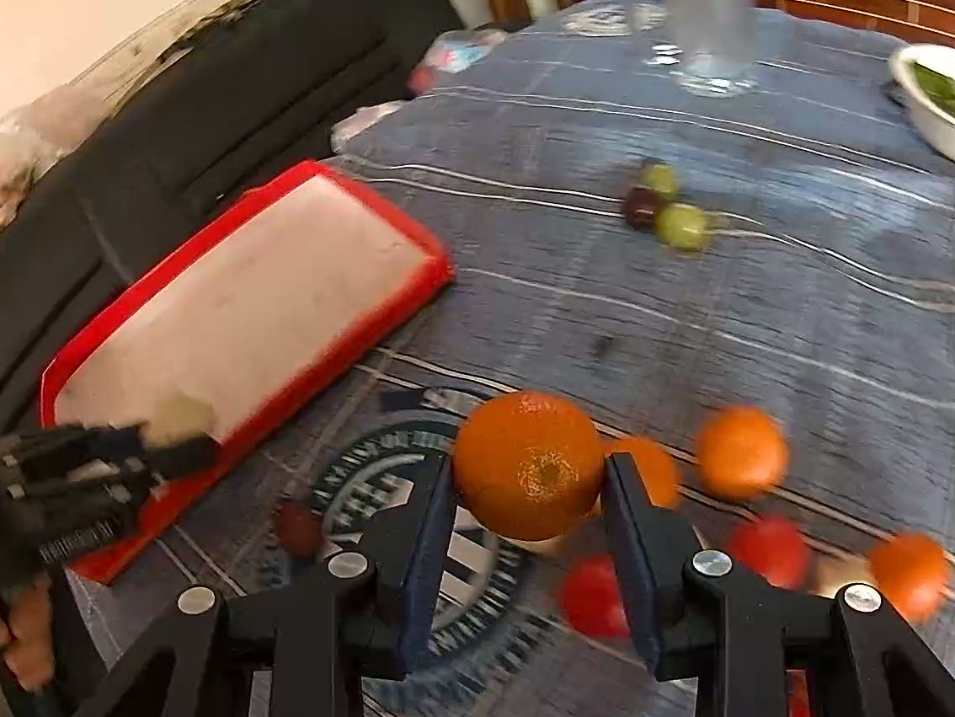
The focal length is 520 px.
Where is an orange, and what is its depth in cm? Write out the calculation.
Pixel: (527, 454)
Edges: (453, 465), (603, 465)
Apparent size = 603 - 453 = 150 px
Physical size ≈ 3.4 cm
Depth = focal length * physical size / apparent size = 520 * 3.4 / 150 = 11.8 cm
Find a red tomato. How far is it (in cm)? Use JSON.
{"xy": [593, 602], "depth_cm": 15.7}
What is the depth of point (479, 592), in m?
0.190
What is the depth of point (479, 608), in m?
0.186
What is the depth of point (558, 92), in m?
0.449
